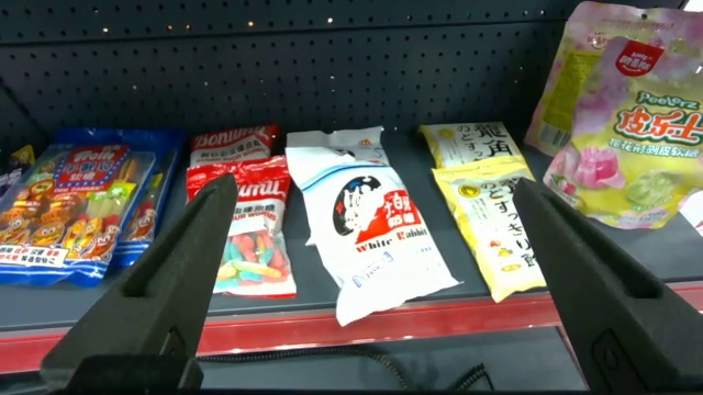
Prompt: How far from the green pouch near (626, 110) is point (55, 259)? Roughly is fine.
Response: 60 centimetres

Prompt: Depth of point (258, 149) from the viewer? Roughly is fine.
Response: 47 centimetres

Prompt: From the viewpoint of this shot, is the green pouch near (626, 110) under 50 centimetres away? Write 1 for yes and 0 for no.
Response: 1

